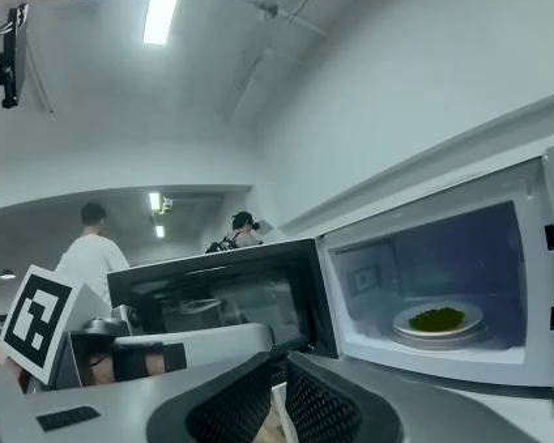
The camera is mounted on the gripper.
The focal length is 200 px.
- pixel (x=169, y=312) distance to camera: 24 cm
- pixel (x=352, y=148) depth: 160 cm
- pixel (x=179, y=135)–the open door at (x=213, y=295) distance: 267 cm
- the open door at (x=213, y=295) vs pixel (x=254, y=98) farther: pixel (x=254, y=98)
